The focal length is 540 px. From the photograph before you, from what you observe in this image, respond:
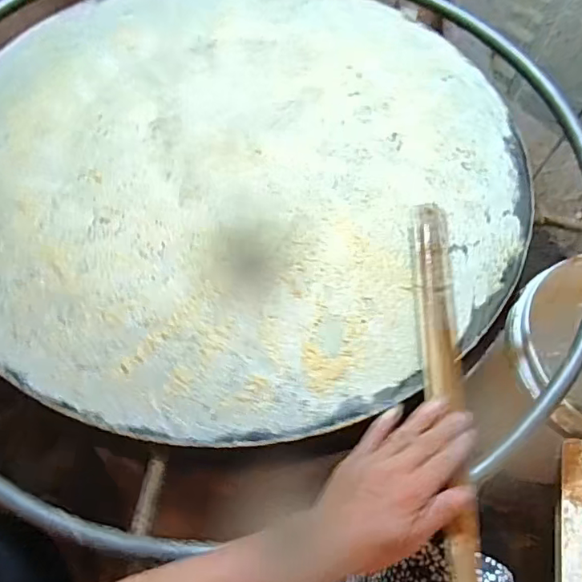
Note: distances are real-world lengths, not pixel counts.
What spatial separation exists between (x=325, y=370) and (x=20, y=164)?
15.58 inches

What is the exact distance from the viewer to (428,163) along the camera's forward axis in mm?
620

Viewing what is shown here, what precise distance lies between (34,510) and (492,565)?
16.39 inches

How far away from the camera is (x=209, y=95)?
2.167 ft

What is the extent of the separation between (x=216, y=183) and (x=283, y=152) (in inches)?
3.28

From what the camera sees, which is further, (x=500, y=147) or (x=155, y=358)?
(x=500, y=147)

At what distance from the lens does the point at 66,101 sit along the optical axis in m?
0.651

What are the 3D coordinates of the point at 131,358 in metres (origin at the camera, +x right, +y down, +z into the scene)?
(-0.146, 0.063, 0.486)

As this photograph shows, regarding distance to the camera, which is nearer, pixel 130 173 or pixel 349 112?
pixel 130 173

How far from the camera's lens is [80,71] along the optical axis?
0.674 m

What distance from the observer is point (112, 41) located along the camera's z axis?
27.84 inches

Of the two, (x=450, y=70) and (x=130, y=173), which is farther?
(x=450, y=70)

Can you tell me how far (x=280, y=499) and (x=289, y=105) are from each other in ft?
1.527

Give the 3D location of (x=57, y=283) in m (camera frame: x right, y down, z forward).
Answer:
(-0.225, -0.005, 0.525)

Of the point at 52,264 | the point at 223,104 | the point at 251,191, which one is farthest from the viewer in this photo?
the point at 223,104

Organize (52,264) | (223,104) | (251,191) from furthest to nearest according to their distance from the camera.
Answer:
(223,104), (251,191), (52,264)

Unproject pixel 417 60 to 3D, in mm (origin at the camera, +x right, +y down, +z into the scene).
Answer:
(154, -275, 707)

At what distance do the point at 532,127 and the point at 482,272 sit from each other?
1.774ft

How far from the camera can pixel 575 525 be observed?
0.587 metres

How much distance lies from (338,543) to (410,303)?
24.2 cm

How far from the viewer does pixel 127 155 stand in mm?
608

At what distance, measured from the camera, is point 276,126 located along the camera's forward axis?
641 millimetres

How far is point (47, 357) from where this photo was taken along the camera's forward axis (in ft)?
1.596
